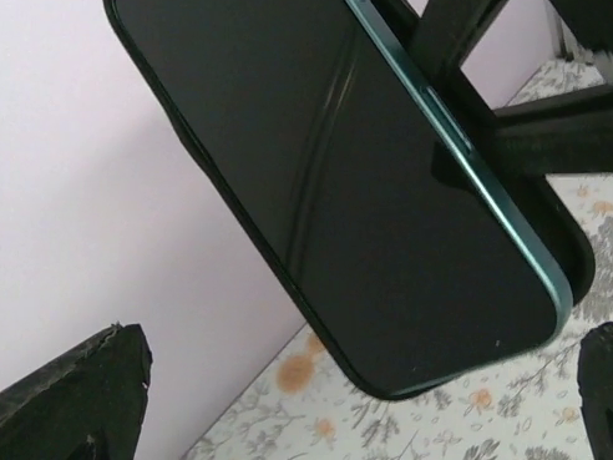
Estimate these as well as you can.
[request] Could you tell me how far to the left or right the phone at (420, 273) is from the fingers? I need it in centimetres.
[reply] right: 1.4 cm
[request] how far forward along the gripper's pointing direction is the phone relative to the finger tips
I need it in centimetres.
[reply] 3.4 cm
